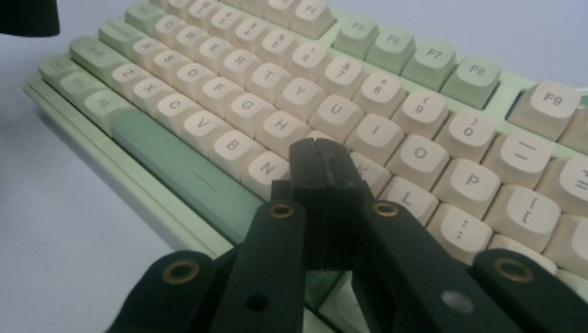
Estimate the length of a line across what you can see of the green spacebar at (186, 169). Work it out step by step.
Actual span: about 1.7 cm
Opposite edges: (172, 189), (198, 154)
Span in the image = sqrt((198 - 172)^2 + (189 - 154)^2) = 44 px
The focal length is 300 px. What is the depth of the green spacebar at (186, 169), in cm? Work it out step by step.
Depth = focal length * actual span / span in the image = 300 * 1.7 / 44 = 11.6 cm
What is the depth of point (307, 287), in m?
0.08
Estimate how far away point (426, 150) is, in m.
0.11
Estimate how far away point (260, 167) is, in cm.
11.4
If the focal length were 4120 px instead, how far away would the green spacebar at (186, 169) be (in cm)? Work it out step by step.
Depth = focal length * actual span / span in the image = 4120 * 1.7 / 44 = 159.2 cm
